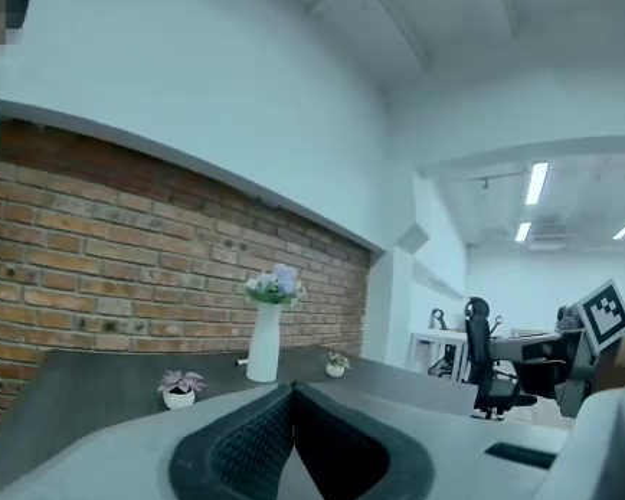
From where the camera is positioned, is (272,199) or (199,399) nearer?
(199,399)

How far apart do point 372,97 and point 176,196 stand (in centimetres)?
181.4

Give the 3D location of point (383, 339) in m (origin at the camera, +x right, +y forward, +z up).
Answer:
(0.503, 1.405, -0.603)

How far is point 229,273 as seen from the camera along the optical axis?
816mm

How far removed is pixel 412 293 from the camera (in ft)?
7.768

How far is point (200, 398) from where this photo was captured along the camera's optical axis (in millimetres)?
380

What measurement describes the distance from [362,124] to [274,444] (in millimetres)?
1757

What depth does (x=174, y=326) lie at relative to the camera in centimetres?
63.3

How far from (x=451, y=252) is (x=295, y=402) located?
4.152 m

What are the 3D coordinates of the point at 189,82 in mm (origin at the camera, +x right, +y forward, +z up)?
(-409, 607, 608)

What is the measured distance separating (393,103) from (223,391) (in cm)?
247.6

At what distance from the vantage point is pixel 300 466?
0.238 m

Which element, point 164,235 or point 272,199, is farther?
point 272,199

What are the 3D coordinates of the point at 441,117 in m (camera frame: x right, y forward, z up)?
(1.064, 1.565, 1.092)

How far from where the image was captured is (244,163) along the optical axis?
75.7 cm

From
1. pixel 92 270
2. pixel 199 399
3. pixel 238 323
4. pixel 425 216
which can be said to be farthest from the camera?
pixel 425 216

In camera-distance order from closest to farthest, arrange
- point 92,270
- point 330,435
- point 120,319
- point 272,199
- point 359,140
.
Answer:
point 330,435, point 92,270, point 120,319, point 272,199, point 359,140

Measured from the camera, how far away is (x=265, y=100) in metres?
0.856

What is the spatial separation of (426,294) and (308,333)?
7.493 ft

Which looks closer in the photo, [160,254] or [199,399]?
[199,399]

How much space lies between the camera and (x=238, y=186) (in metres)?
0.815

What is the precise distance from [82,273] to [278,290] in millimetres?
604

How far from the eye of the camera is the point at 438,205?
2.978 metres
